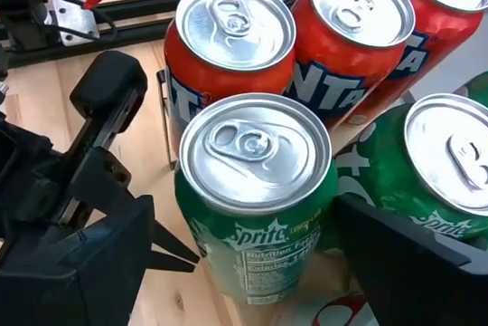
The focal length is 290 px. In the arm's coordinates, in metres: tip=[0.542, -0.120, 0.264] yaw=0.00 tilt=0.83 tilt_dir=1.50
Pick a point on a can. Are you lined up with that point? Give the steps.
Can: at (253, 195)
Where the gripper would land, going straight down: (252, 210)
Error right in the picture: about -0.003 m
Error up in the picture: about -0.001 m
Picture right, in the arm's axes = (cos(yaw), sin(yaw)) = (cos(0.00), sin(0.00)) = (1.000, 0.000)
Picture up, in the arm's axes = (-sin(yaw), cos(yaw)) = (0.000, 1.000)
Move = error right * picture right + error up * picture up = -0.003 * (1.000, 0.000) + (-0.001) * (0.000, 1.000) = (-0.003, -0.001) m
Target = tip + move = (0.542, -0.120) + (-0.003, -0.001) = (0.539, -0.121) m
Length of the move = sqrt((-0.003)^2 + (-0.001)^2) = 0.003 m
Lined up (within 0.02 m)? 0.003 < 0.02, so yes
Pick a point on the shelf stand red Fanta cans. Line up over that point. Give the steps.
Shelf stand red Fanta cans: at (226, 45)
Where the gripper would land, going straight down: (252, 210)
Error right in the picture: about -0.011 m
Error up in the picture: about 0.068 m
Picture right, in the arm's axes = (cos(yaw), sin(yaw)) = (cos(0.00), sin(0.00)) = (1.000, 0.000)
Picture up, in the arm's axes = (-sin(yaw), cos(yaw)) = (0.000, 1.000)
Move = error right * picture right + error up * picture up = -0.011 * (1.000, 0.000) + 0.068 * (0.000, 1.000) = (-0.011, 0.068) m
Target = tip + move = (0.542, -0.120) + (-0.011, 0.068) = (0.531, -0.052) m
Length of the move = sqrt((-0.011)^2 + 0.068^2) = 0.069 m
Lined up already (within 0.02 m)? 0.069 >= 0.02, so no
